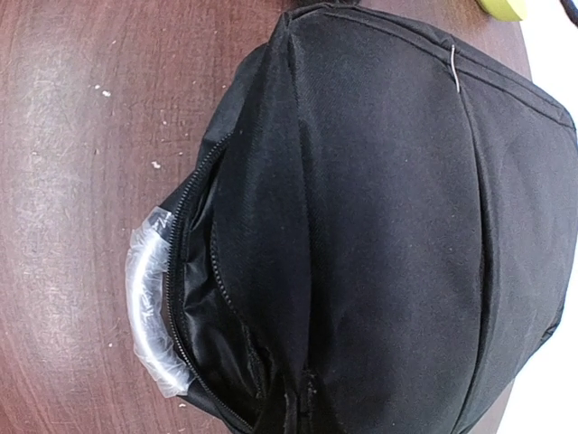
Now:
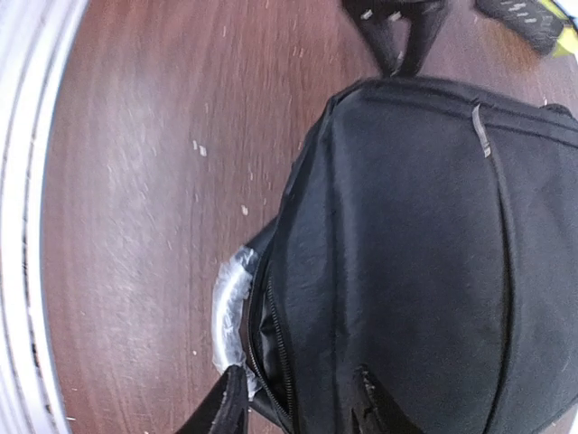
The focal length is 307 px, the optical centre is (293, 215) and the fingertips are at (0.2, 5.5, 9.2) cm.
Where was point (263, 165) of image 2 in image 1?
[179, 110]
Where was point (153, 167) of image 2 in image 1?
[46, 116]
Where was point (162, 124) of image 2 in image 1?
[59, 62]
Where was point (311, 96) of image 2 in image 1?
[240, 29]
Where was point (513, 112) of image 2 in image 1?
[478, 62]
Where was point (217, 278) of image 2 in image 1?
[128, 248]
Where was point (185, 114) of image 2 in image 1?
[88, 50]
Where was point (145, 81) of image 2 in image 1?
[44, 13]
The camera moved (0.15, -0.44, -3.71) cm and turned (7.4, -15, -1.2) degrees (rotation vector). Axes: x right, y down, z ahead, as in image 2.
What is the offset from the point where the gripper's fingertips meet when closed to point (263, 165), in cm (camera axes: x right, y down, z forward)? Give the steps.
Match in image 1: (179, 110)
Lens distortion: too large to triangulate
Depth ~ 21.0 cm
Right of the camera = (x - centre x) * depth / focal length = (263 - 293) * 21.0 / 307 = -2.1 cm
Down from the camera = (y - centre y) * depth / focal length = (165 - 215) * 21.0 / 307 = -3.4 cm
From the fingertips = (right, down, depth) - fingertips = (-2.1, -3.4, 21.0) - (0.2, 5.5, 9.2) = (-2.3, -8.9, 11.8) cm
Between the fingers? no
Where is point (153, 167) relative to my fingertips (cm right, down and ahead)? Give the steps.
Match in image 1: (46, 116)
Lens distortion: too large to triangulate
Depth ~ 19.5 cm
Right of the camera ~ -9.7 cm
Down from the camera ~ -3.3 cm
From the fingertips = (right, down, depth) - fingertips = (-9.7, -3.3, 19.5) - (0.2, 5.5, 9.2) = (-9.9, -8.8, 10.3) cm
Between the fingers? no
